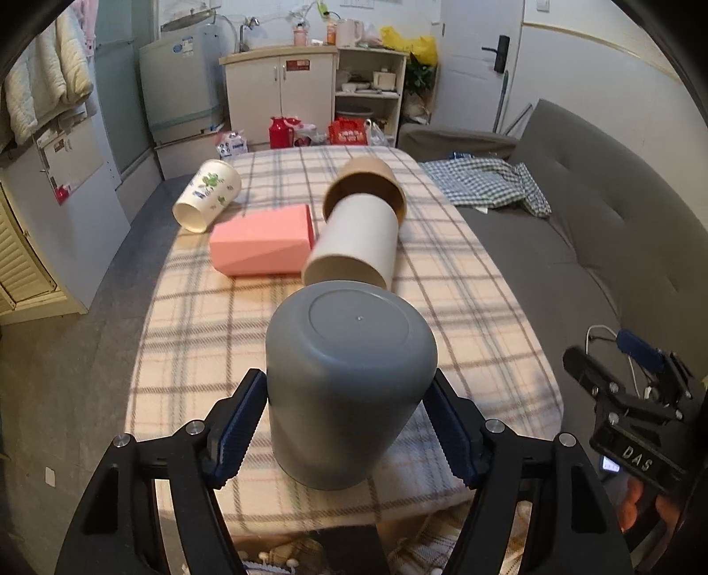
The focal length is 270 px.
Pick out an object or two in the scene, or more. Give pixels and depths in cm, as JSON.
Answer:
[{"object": "pink box", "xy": [261, 243], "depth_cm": 22.5}, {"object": "printed paper cup", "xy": [208, 194], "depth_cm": 28.1}, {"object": "white cup", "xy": [358, 243], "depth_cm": 19.8}, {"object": "brown cup", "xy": [367, 185], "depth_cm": 25.2}, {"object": "grey cup", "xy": [349, 389], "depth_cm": 7.8}]

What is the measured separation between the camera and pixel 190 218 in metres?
0.287

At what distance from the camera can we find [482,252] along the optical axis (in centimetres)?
30.6

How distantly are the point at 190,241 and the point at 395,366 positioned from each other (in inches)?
12.27

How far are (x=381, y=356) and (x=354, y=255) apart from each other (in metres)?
0.116

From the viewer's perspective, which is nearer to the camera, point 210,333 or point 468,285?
point 210,333

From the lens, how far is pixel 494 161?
0.834 m

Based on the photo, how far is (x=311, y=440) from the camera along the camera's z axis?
96 mm

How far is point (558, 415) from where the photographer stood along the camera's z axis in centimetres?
17.8

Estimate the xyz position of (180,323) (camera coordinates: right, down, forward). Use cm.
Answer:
(-15.4, 2.0, 22.4)

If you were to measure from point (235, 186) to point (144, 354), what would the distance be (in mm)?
236

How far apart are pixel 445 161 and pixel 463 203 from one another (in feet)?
0.827

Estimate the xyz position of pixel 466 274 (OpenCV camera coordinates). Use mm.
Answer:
(136, -32, 280)

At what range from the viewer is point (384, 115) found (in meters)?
1.722

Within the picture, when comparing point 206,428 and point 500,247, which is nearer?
point 206,428

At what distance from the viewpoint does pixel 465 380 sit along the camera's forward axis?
0.669 feet

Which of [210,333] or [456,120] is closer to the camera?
[210,333]

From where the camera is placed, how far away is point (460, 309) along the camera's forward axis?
25.0 cm
